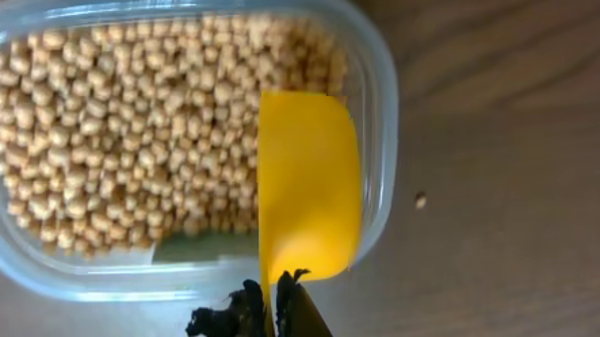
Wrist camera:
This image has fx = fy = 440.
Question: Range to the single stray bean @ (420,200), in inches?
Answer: About 10.1 inches.

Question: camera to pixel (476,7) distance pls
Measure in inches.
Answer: Approximately 8.5 inches.

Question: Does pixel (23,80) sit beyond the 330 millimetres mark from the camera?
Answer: No

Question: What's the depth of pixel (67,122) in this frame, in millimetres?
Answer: I'd estimate 155 millimetres.

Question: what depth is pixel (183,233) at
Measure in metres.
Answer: Somewhere near 0.188 metres.

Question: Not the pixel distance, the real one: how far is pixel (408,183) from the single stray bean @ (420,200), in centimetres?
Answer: It's about 1.4 centimetres.

